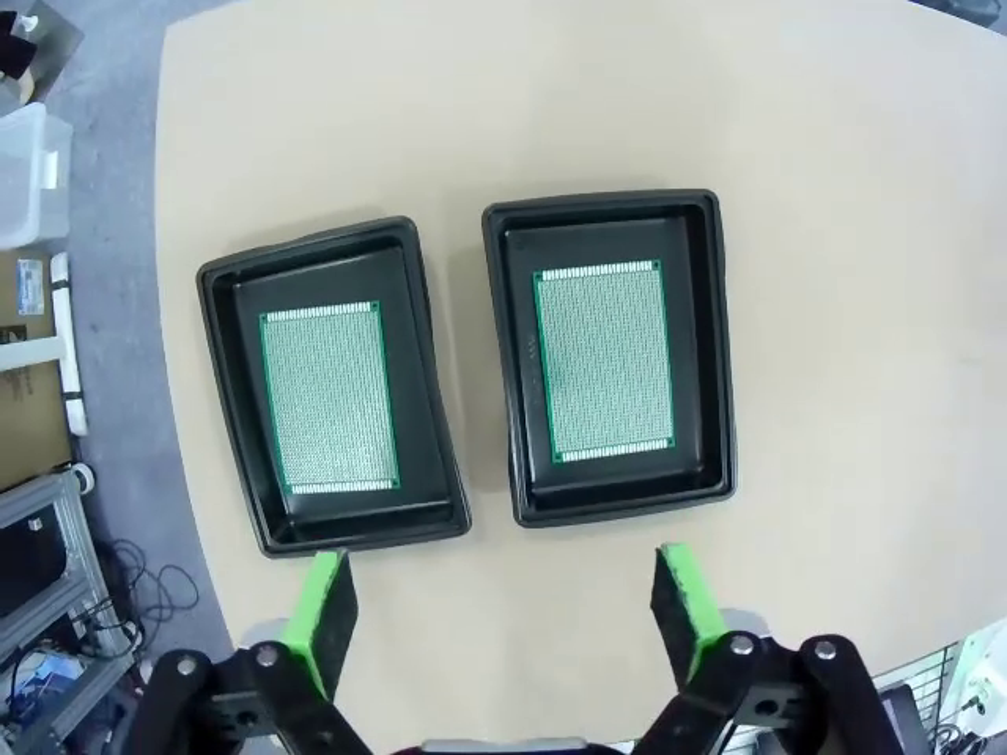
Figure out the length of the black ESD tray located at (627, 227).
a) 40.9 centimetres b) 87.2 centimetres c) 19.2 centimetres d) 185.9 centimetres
c)
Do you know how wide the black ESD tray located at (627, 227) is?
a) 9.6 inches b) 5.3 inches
b)
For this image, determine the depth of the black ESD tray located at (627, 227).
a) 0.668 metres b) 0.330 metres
b)
